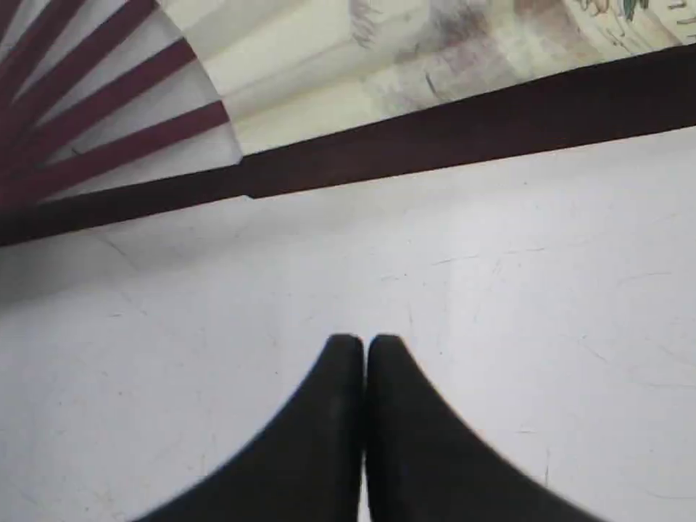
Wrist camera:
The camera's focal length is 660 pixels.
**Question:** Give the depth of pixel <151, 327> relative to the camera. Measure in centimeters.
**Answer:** 22.1 cm.

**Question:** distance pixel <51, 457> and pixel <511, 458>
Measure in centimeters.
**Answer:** 15.5 cm.

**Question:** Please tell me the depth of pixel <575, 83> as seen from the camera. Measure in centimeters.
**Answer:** 21.0 cm.

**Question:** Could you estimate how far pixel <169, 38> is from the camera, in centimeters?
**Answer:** 19.5 cm.

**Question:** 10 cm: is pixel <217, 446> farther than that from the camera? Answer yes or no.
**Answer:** Yes.

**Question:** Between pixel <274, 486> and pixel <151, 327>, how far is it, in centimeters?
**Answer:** 16.3 cm.

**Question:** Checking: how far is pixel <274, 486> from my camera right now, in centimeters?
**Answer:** 6.9 cm.

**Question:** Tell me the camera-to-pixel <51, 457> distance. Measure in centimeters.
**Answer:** 22.4 cm.

